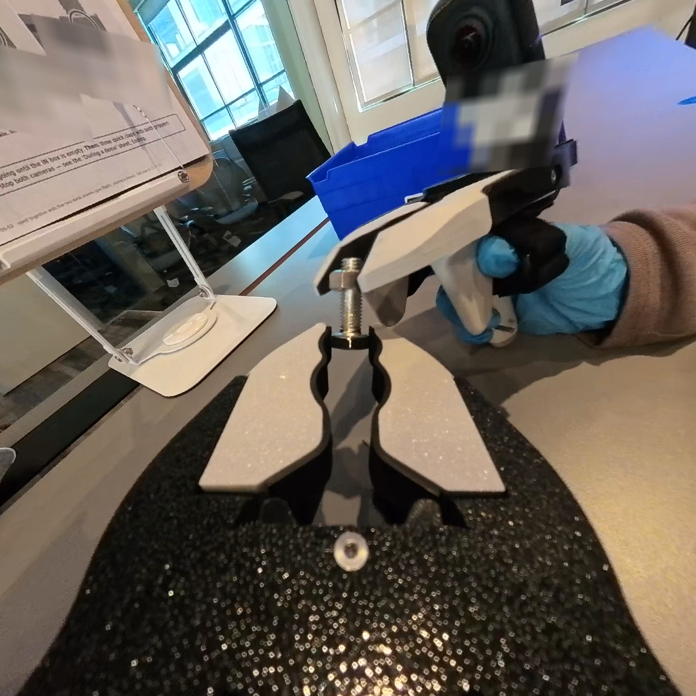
Out of the spot at pixel <643, 84> and the grey table at <564, 433>, closest to the camera is the grey table at <564, 433>.
Out of the nut at <342, 280> and the blue glove at <572, 286>, closest to the camera is the nut.
Out of the spot at pixel <396, 100> and the spot at pixel <553, 237>, closest to the camera is the spot at pixel <553, 237>.
Out of the spot at pixel <446, 258> and the spot at pixel <123, 246>, closest to the camera is the spot at pixel <446, 258>.
Out of the spot at pixel <102, 438> and the bolt at <350, 309>, closest to the camera is the bolt at <350, 309>.
From where the picture was taken, the spot at pixel <151, 496> is about 2.4 in away.
